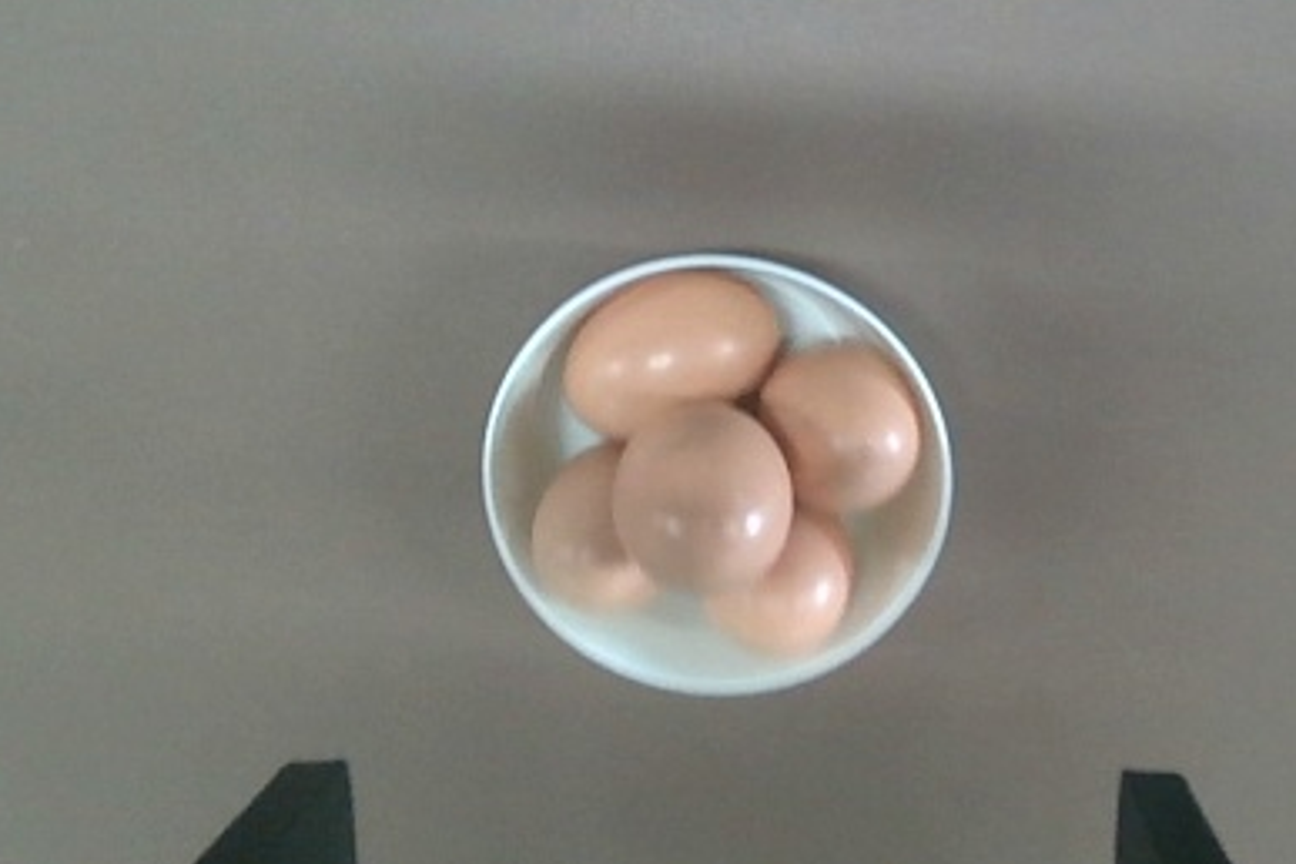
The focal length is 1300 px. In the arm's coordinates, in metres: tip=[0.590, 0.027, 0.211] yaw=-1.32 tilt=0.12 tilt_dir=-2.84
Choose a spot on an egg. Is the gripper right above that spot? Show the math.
Egg: at (688, 333)
Where the gripper would land: (781, 404)
Offset right in the image ~ -0.023 m
Offset up in the image ~ 0.018 m
Image right, in the arm's axes = (cos(yaw), sin(yaw)) = (cos(-1.32), sin(-1.32)) = (0.248, -0.969)
Image up, in the arm's axes = (-sin(yaw), cos(yaw)) = (0.969, 0.248)
Move = offset right * image right + offset up * image up = -0.023 * (0.248, -0.969) + 0.018 * (0.969, 0.248) = (0.012, 0.027) m
Target = tip + move = (0.590, 0.027) + (0.012, 0.027) = (0.602, 0.054) m
Length of the move = sqrt(0.012**2 + 0.027**2) = 0.030 m
Lined up (within 0.02 m)? 0.030 >= 0.02, so no
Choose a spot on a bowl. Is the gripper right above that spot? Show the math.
Bowl: at (661, 644)
Where the gripper would land: (781, 404)
Offset right in the image ~ -0.035 m
Offset up in the image ~ -0.068 m
Image right, in the arm's axes = (cos(yaw), sin(yaw)) = (cos(-1.32), sin(-1.32)) = (0.248, -0.969)
Image up, in the arm's axes = (-sin(yaw), cos(yaw)) = (0.969, 0.248)
Move = offset right * image right + offset up * image up = -0.035 * (0.248, -0.969) + (-0.068) * (0.969, 0.248) = (-0.075, 0.017) m
Target = tip + move = (0.590, 0.027) + (-0.075, 0.017) = (0.515, 0.044) m
Length of the move = sqrt((-0.075)**2 + 0.017**2) = 0.077 m
Lined up (within 0.02 m)? 0.077 >= 0.02, so no
